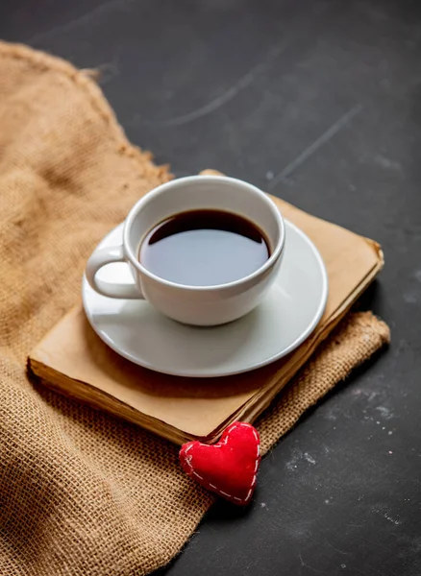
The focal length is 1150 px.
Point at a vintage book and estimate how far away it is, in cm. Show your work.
Location: (199, 396)
Edge pixels: (58, 391), (381, 267)
Size in pixels = sqrt((381 - 58)**2 + (391 - 267)**2) = 346 px
Real size ~ 20.8 cm
Depth = focal length * real size / size in pixels = 1150 * 20.8 / 346 = 69.1 cm
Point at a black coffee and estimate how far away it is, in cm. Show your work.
Location: (204, 248)
Edge pixels: (139, 251), (267, 246)
Size in pixels = sqrt((267 - 139)**2 + (251 - 246)**2) = 128 px
Real size ~ 7.8 cm
Depth = focal length * real size / size in pixels = 1150 * 7.8 / 128 = 70.1 cm
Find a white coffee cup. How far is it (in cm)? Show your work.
Location: (184, 295)
Edge pixels: (89, 283), (282, 222)
Size in pixels = sqrt((282 - 89)**2 + (283 - 222)**2) = 202 px
Real size ~ 12.1 cm
Depth = focal length * real size / size in pixels = 1150 * 12.1 / 202 = 68.9 cm
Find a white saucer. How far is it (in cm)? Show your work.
Location: (216, 341)
Edge pixels: (99, 335), (324, 304)
Size in pixels = sqrt((324 - 99)**2 + (335 - 304)**2) = 227 px
Real size ~ 13.8 cm
Depth = focal length * real size / size in pixels = 1150 * 13.8 / 227 = 69.9 cm
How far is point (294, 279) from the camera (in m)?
0.721
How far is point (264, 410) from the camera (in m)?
0.700
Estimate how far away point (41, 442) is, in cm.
66.3
